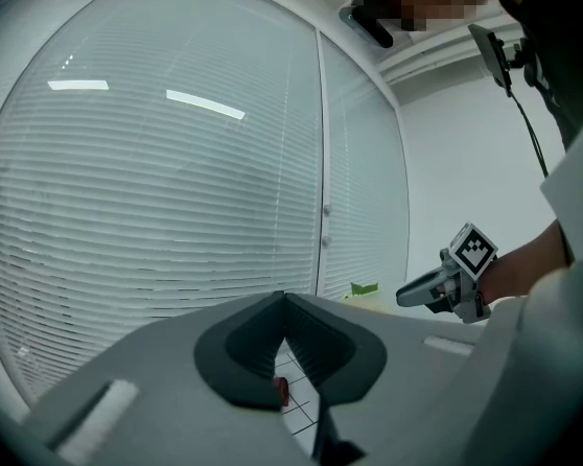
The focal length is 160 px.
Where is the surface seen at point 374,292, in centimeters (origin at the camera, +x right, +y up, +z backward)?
(29.6, -21.4, -52.0)

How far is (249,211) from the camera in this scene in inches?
15.43

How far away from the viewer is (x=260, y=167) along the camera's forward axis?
405 millimetres

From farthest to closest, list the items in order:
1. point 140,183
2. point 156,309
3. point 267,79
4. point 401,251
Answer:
point 401,251 > point 267,79 > point 156,309 > point 140,183

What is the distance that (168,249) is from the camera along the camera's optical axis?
281 millimetres

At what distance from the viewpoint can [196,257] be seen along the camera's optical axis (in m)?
0.318

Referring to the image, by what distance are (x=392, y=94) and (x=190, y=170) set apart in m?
2.161

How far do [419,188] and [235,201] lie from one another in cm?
161.1

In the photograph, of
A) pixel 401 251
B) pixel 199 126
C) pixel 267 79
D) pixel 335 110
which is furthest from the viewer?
pixel 401 251

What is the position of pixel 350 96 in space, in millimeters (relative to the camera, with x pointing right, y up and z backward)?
(354, 778, -693)

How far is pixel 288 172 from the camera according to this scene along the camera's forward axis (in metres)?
0.463

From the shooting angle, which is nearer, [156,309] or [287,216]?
[156,309]

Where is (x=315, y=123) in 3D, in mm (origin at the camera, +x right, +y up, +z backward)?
(96, 421, -525)

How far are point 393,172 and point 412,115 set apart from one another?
1.075 meters

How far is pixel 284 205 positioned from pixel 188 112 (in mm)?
361

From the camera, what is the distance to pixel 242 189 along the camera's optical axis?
378 millimetres

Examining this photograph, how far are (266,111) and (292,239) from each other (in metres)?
0.413

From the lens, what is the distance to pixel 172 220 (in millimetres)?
283

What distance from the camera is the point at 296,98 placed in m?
0.470

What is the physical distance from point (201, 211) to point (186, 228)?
0.049m

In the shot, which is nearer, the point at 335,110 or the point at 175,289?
the point at 175,289

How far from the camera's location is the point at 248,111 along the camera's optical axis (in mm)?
368

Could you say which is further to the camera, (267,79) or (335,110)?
(335,110)
